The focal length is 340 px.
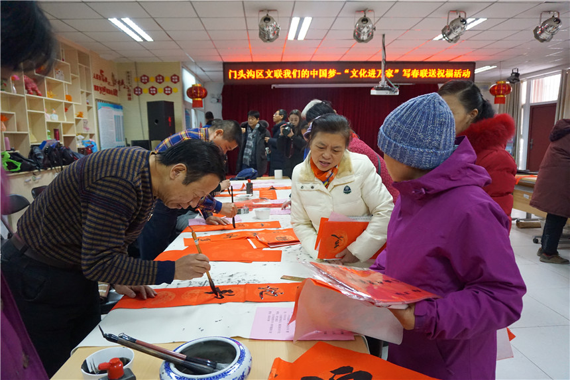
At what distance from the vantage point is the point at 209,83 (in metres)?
9.70

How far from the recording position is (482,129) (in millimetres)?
1641

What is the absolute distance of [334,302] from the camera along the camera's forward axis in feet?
2.60

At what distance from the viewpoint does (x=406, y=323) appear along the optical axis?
76cm

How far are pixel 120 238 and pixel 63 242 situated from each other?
8.8 inches

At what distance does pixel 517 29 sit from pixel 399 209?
5.88m

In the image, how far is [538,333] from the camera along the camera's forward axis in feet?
7.29

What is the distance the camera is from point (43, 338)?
3.88ft

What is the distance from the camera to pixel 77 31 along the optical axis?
4980 mm

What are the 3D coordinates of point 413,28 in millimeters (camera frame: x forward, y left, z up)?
(5121, -1948, 2456)

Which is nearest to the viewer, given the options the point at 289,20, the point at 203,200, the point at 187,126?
the point at 203,200

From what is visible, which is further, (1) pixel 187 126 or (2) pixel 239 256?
(1) pixel 187 126

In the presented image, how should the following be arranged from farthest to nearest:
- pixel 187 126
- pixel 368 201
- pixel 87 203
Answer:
pixel 187 126 → pixel 368 201 → pixel 87 203

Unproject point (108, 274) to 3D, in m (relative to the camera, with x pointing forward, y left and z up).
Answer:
(1.00, 0.52, -0.25)

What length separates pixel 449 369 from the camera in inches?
34.1

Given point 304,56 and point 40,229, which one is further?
point 304,56

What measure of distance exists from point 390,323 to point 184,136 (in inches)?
72.1

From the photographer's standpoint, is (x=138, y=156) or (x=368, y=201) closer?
(x=138, y=156)

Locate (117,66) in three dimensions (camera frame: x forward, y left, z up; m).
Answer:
(7.08, 3.51, 2.59)

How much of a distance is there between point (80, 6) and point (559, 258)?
6.07 meters

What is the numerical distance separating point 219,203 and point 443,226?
148 centimetres

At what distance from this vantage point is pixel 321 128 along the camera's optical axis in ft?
5.05

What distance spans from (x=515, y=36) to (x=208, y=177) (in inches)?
255
